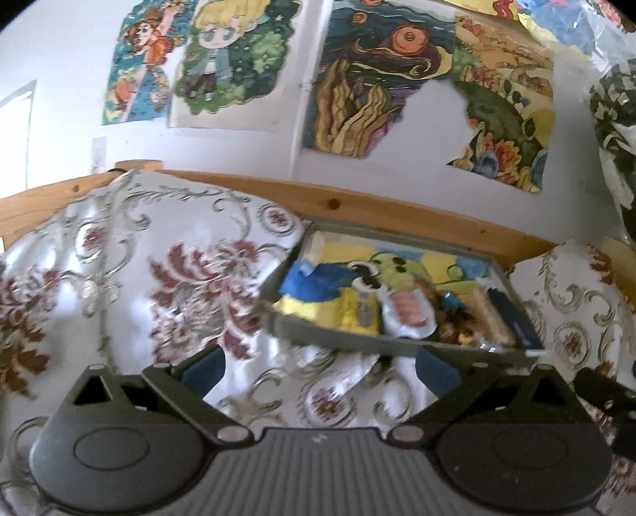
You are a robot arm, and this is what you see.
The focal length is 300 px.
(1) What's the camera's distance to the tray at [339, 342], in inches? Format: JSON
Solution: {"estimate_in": 13}
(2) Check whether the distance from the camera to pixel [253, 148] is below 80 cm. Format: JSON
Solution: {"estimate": true}
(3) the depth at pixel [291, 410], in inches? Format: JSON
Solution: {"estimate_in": 11}
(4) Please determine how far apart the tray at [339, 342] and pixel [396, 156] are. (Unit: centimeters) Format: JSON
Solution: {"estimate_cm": 39}
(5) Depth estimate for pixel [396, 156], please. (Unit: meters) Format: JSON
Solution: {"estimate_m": 0.55}
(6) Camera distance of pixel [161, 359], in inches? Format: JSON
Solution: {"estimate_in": 10}
